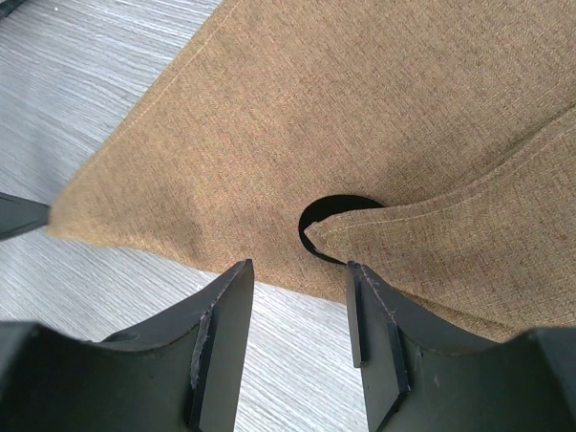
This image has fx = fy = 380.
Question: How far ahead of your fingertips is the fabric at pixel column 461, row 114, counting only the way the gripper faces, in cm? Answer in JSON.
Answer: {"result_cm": 8.1}

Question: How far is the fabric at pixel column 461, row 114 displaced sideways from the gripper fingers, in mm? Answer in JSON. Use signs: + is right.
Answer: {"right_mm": 79}

